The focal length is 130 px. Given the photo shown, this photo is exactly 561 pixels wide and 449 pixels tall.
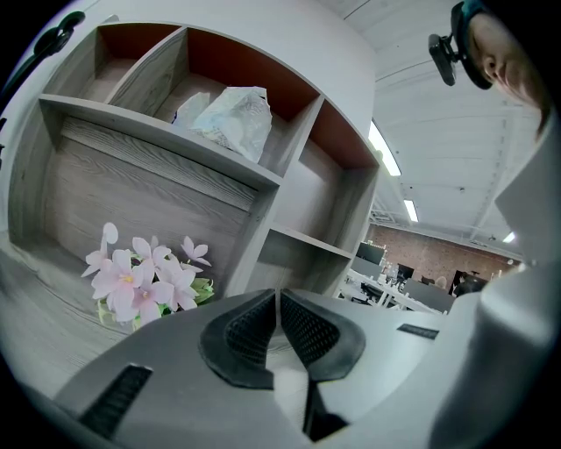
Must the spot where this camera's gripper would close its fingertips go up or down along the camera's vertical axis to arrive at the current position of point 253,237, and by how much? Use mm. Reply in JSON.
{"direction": "up", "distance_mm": 34}

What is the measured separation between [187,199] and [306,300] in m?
0.281

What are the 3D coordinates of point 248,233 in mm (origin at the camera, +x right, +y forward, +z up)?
(-52, 236, -16)

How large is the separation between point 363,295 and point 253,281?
10.882 feet

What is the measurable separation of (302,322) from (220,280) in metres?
0.284

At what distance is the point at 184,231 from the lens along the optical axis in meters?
0.251

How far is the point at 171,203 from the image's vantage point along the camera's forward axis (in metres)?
0.229

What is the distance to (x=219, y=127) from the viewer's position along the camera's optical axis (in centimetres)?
12.8

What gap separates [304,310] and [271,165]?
273 millimetres

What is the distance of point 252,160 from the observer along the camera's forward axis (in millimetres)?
183

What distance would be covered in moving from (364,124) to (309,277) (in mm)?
676

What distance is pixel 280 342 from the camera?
0.270m

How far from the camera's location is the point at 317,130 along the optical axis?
0.291 m

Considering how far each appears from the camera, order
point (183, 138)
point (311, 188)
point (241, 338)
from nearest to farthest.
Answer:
point (241, 338)
point (183, 138)
point (311, 188)

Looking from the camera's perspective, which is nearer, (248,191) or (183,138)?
(183,138)

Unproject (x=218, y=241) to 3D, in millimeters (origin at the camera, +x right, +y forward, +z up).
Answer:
(-133, 287, -38)

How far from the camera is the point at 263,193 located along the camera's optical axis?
0.246m

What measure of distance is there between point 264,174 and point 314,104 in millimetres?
179

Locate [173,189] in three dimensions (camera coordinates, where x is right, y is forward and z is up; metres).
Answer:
(-0.212, 0.225, 0.072)

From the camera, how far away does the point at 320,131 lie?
0.290 m

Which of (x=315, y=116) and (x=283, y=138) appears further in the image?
(x=283, y=138)

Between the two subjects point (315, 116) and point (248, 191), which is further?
point (248, 191)

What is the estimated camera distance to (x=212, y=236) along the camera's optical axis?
0.915 feet

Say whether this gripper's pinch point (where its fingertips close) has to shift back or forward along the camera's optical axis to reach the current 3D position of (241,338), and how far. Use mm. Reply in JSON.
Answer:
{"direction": "back", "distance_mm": 47}

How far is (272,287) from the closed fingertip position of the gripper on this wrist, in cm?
29.7

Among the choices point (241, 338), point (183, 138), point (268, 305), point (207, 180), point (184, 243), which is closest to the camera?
point (241, 338)

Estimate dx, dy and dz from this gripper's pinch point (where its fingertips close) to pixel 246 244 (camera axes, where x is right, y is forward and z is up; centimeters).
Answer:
(-6.0, 11.3, 2.0)
